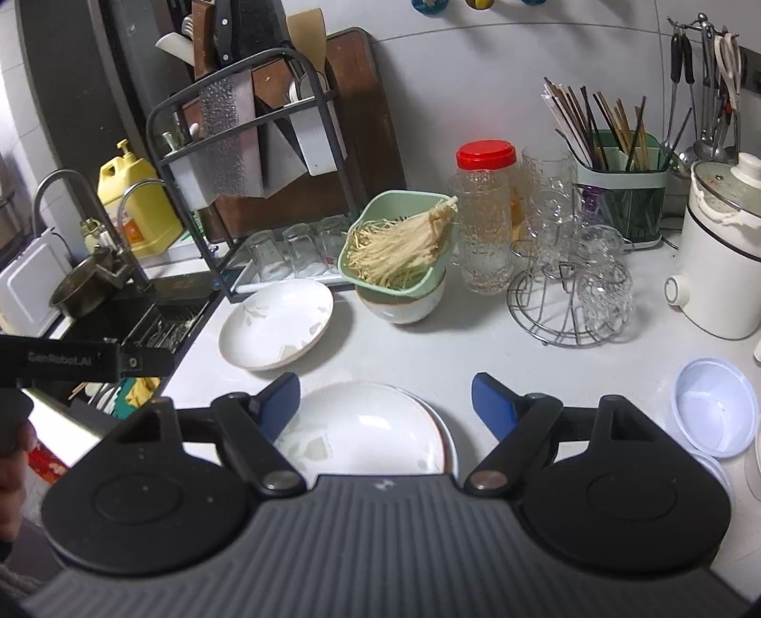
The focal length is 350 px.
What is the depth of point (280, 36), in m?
0.417
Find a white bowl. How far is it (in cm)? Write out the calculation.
Position in the image: (397, 310)
Edge pixels: (367, 307), (442, 296)
Apparent span = sqrt((442 - 367)**2 + (307 - 296)**2) = 76 px
Physical span ~ 9.1 cm
Distance from the camera = focal length * physical span / apparent span = 350 * 9.1 / 76 = 41.9 cm
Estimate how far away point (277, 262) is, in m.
0.625
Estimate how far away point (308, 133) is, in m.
0.408
